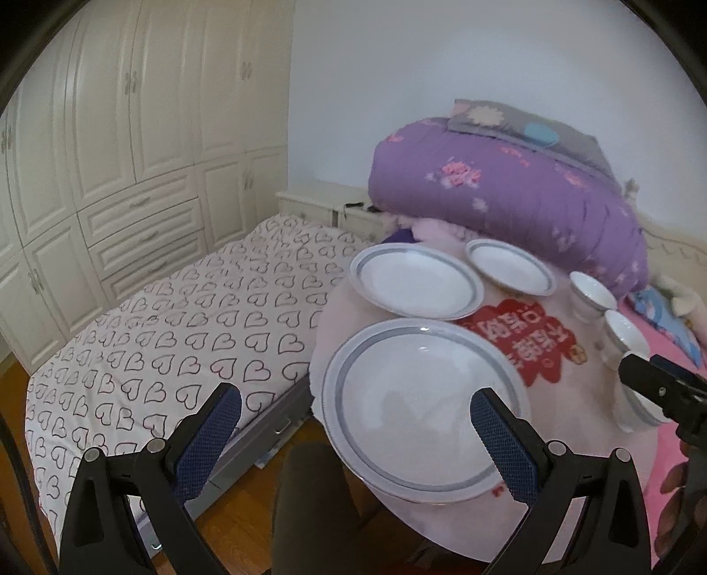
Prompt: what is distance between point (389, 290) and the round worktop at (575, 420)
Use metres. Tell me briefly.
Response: A string stretched from point (389, 290) to the round worktop at (575, 420) would measure 0.300 metres.

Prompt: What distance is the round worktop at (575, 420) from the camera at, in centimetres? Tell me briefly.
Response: Seen from the camera, the round worktop at (575, 420) lies at a depth of 21.3 centimetres.

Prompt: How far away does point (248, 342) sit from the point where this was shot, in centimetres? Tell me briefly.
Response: From the lens, point (248, 342) is about 84.1 centimetres away.

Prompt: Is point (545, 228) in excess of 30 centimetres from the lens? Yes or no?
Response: Yes

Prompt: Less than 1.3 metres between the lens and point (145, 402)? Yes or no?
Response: Yes

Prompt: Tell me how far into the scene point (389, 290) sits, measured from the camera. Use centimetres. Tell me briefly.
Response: The distance between the lens and point (389, 290) is 38.4 centimetres.

